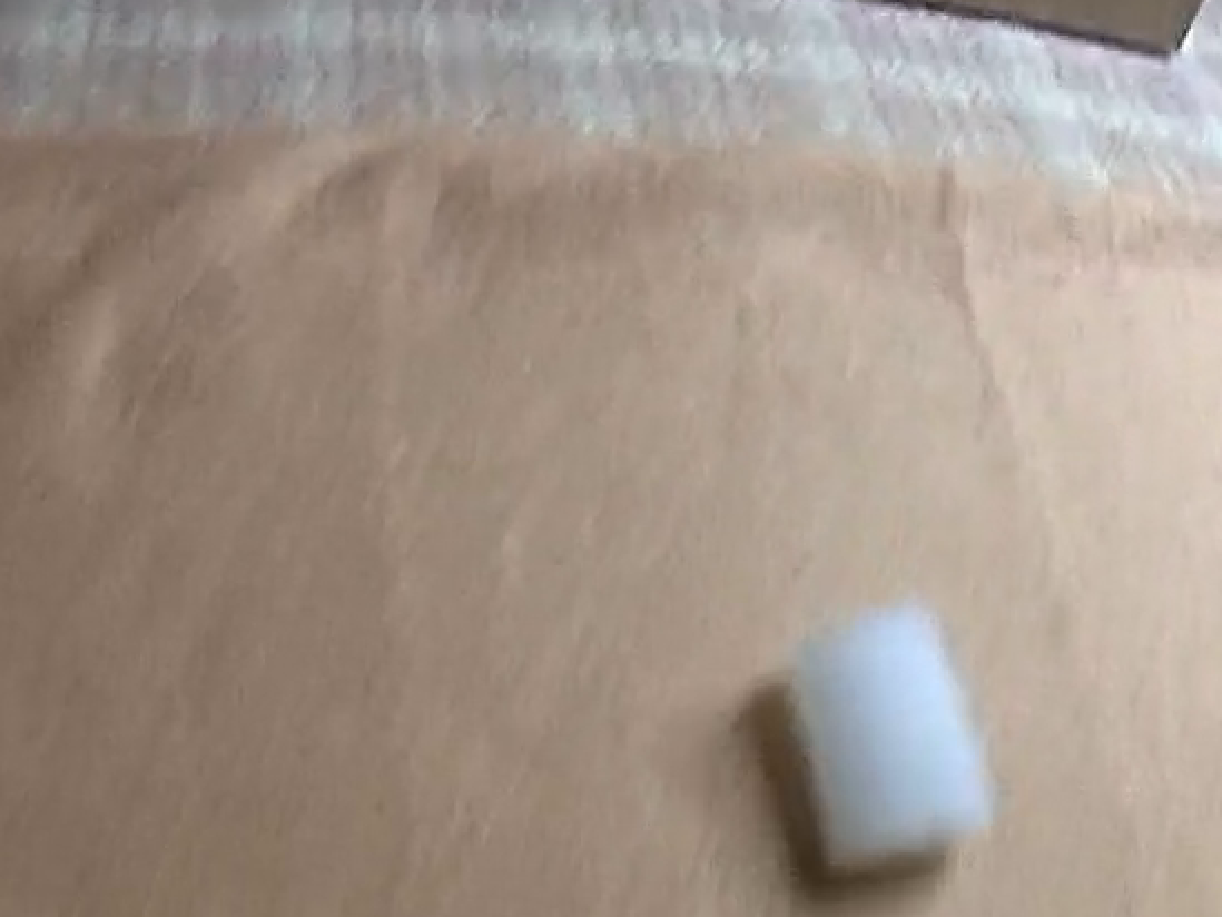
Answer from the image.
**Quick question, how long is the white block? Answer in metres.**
0.031m

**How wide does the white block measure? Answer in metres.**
0.022m

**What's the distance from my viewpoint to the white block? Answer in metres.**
0.164m

